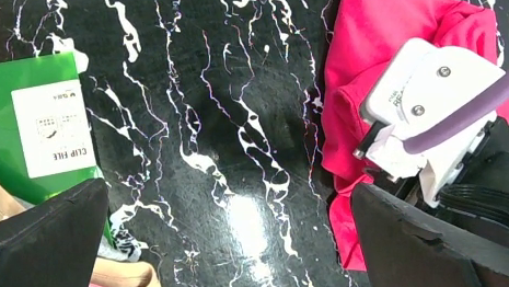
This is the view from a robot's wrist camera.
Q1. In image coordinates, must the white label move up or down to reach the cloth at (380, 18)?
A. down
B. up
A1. B

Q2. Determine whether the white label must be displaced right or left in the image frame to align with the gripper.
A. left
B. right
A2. B

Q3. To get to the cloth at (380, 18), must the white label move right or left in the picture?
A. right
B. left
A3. A

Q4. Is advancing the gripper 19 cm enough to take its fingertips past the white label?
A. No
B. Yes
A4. B

